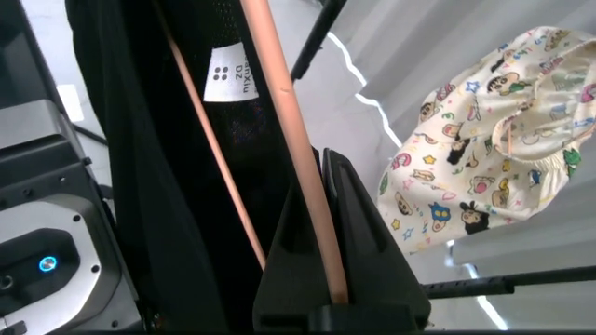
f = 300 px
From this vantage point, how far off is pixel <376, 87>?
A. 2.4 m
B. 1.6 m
B
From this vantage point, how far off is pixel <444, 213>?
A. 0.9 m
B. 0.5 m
B
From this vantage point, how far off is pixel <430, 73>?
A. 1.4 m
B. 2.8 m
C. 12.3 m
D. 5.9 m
A
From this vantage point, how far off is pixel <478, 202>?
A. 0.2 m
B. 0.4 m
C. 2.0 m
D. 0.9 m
B
